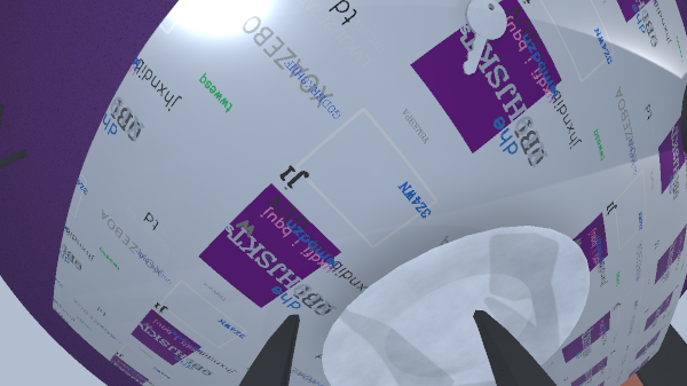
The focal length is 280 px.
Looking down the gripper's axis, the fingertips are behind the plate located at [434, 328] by 0.06 m.
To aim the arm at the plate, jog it 0.05 m right and 0.08 m down.
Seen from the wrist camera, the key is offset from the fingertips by 0.05 m right.
